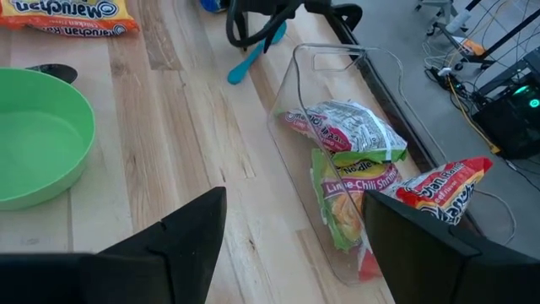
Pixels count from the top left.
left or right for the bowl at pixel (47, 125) Left
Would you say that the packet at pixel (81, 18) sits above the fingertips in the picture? Yes
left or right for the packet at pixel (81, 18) Left
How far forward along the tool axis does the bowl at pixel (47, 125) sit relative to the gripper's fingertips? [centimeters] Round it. 15 cm
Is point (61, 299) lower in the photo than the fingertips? Yes
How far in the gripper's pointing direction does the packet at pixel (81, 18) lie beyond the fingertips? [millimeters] 249 mm
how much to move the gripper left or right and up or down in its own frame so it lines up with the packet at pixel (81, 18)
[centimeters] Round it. 23 cm to the left, 9 cm up
